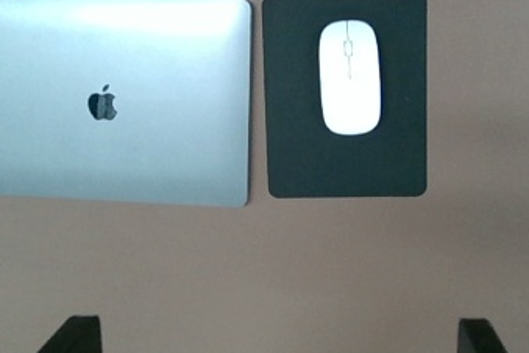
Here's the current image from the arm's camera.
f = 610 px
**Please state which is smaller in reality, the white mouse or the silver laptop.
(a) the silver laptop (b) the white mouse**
b

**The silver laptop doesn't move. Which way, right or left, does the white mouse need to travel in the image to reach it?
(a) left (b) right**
a

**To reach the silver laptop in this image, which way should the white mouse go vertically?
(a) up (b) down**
b

